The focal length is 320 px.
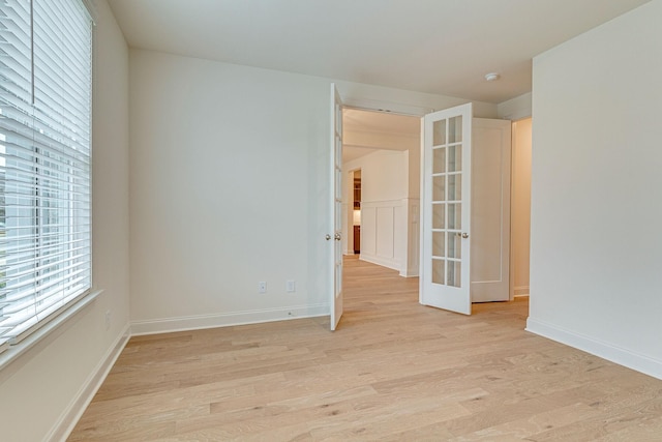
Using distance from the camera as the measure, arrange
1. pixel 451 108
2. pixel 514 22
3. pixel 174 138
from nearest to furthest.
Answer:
pixel 514 22 → pixel 174 138 → pixel 451 108

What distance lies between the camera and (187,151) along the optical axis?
3.03 m

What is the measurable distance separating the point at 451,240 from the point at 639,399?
2.12 m

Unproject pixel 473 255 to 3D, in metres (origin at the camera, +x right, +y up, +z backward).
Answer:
(1.80, -0.43, -4.04)

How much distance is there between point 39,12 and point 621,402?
144 inches

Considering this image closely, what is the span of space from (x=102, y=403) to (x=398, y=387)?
5.80 ft

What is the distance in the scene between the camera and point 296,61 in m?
3.11

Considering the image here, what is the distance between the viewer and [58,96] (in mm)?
1593

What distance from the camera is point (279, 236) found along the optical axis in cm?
333

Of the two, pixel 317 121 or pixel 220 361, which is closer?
pixel 220 361

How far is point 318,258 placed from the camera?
3473 millimetres

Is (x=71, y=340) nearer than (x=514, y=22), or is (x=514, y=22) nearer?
(x=71, y=340)

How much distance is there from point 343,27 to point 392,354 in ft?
8.60

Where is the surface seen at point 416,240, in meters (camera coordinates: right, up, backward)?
(1.62, -0.37, -6.04)

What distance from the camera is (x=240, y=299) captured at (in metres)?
3.21

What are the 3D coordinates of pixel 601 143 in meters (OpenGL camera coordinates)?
(2.14, 0.61, -2.52)

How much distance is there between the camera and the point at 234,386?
2.05 metres

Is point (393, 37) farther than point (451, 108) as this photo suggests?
No

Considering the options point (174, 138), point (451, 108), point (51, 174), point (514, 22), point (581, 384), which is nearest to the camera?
point (51, 174)

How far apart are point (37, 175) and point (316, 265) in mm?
2442

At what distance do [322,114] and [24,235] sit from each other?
272 cm

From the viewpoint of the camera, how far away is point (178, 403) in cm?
186

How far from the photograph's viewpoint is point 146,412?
1.77m
